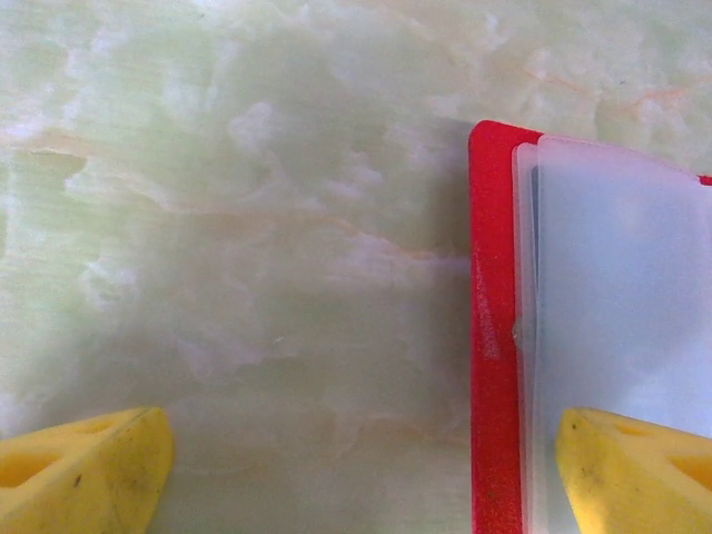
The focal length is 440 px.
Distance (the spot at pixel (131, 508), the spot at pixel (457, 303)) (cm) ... 8.4
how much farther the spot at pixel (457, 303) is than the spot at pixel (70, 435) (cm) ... 3.9
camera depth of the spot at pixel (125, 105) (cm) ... 11.0
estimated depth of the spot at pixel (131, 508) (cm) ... 8.1
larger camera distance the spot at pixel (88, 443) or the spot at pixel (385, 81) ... spot at pixel (385, 81)
